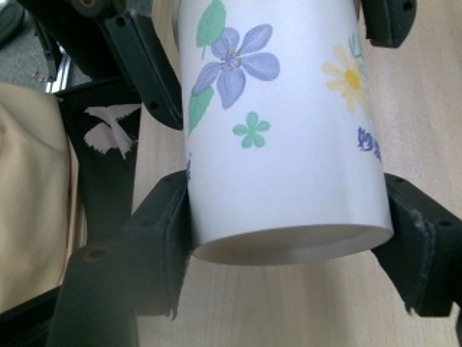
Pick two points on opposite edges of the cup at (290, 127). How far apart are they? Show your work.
Real size ≈ 4.3 cm
Edge pixels: (185, 136), (372, 121)
Size in pixels = √((372 - 185)² + (136 - 121)²) = 188 px
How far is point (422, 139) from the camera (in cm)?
16.2
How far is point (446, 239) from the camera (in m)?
0.064
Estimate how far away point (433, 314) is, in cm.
7.1
